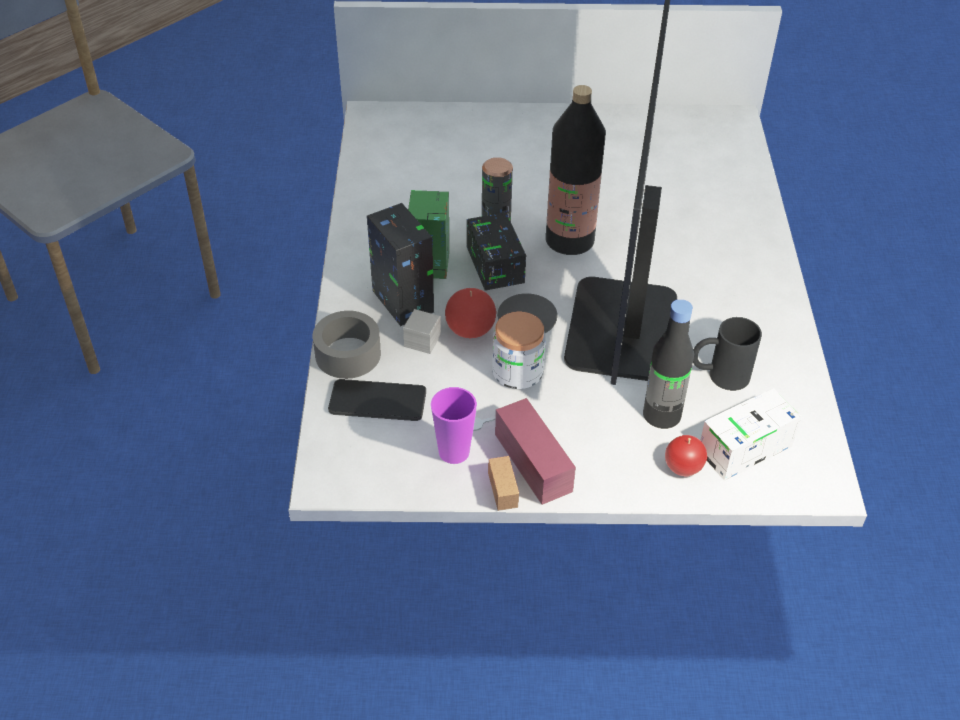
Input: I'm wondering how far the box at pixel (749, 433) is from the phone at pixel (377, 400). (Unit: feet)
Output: approx. 1.8 feet
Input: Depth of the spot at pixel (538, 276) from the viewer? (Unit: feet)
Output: approx. 6.7 feet
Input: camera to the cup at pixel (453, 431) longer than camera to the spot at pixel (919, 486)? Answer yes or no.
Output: no
